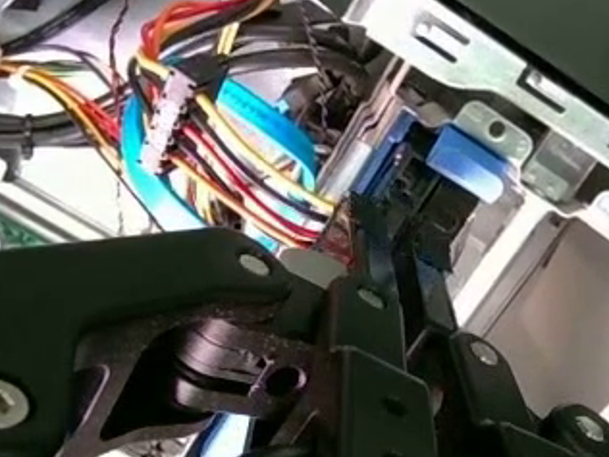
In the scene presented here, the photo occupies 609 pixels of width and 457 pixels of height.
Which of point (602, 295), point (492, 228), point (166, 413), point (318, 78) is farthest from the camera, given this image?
point (318, 78)

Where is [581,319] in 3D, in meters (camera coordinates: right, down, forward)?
(0.092, 0.030, 0.248)

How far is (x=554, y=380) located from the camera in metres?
0.24

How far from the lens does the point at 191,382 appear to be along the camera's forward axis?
0.354 ft

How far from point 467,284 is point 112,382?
102 mm

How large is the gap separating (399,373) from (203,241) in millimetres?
34

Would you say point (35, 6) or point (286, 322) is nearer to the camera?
point (286, 322)

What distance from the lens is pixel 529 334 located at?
0.29 m

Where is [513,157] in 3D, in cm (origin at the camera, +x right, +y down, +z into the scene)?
(4.5, -1.5, 16.4)

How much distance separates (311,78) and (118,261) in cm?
21.0

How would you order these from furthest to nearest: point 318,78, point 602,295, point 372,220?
1. point 318,78
2. point 602,295
3. point 372,220

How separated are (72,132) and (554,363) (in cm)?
18.3

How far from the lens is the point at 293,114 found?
11.87 inches

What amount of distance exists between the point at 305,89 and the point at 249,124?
0.09 m

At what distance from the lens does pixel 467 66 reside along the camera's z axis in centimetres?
15.1

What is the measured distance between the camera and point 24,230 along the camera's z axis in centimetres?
32.9

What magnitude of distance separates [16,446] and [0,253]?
2.9 centimetres

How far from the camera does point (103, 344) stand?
88mm

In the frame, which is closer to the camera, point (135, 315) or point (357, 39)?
point (135, 315)

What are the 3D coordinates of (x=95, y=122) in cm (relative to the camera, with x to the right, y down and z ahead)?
(-6.7, -3.4, 25.4)

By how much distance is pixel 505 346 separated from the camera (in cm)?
30.7

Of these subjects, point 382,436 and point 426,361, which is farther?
point 426,361

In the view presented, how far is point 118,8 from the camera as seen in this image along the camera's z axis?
0.31 meters
